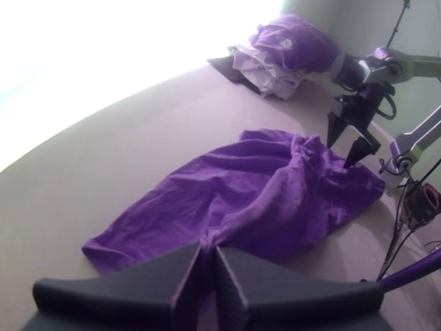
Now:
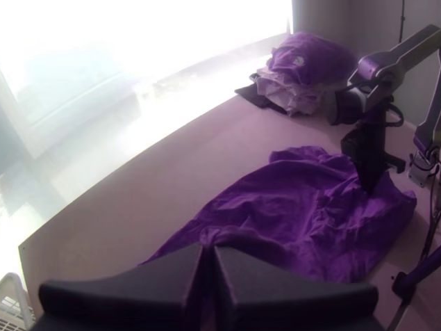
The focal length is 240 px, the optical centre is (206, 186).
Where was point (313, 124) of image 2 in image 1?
[287, 110]
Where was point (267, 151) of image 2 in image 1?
[236, 128]
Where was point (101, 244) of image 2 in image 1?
[44, 214]
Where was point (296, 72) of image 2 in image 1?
[281, 54]
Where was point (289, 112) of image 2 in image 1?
[264, 92]
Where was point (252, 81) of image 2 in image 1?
[229, 53]
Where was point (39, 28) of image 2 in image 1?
out of view
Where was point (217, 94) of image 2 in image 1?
[188, 61]
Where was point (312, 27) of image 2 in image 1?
[303, 14]
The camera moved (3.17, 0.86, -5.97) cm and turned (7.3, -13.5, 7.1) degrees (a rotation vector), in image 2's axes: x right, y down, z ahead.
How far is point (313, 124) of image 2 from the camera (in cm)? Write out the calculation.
Same point in image 1: (287, 110)
Lens distortion: too large to triangulate
Depth by eye ≈ 66.2 cm
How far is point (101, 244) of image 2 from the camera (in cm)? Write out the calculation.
Same point in image 1: (44, 214)
Lens distortion: too large to triangulate
Depth by eye ≈ 50.1 cm
